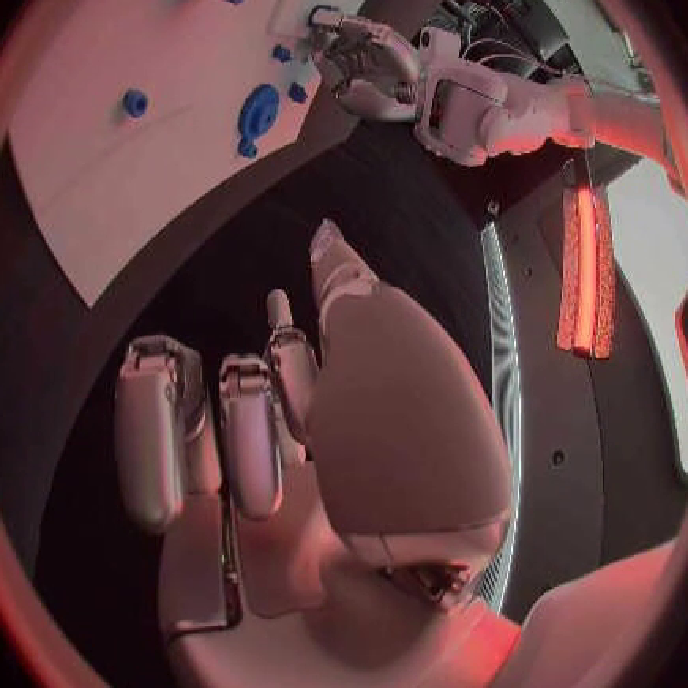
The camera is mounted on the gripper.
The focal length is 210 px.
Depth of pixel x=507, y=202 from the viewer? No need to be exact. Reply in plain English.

The camera sees pixel x=507, y=202 at a depth of 187 cm.

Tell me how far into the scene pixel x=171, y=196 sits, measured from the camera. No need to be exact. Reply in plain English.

Looking through the camera, pixel x=171, y=196 is about 16 cm away.

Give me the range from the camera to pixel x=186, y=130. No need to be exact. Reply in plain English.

The z-distance from the camera to pixel x=186, y=130 is 12 cm.

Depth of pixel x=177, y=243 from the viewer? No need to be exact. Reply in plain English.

Seen from the camera, pixel x=177, y=243 lies at a depth of 23 cm.

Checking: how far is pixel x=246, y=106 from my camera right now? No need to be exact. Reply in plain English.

Pixel x=246, y=106 is at a depth of 16 cm.

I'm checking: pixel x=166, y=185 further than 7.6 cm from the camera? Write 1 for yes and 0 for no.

1

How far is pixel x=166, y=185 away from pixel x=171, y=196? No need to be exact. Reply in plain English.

The Euclidean distance from pixel x=166, y=185 to pixel x=171, y=196 measures 2 cm.

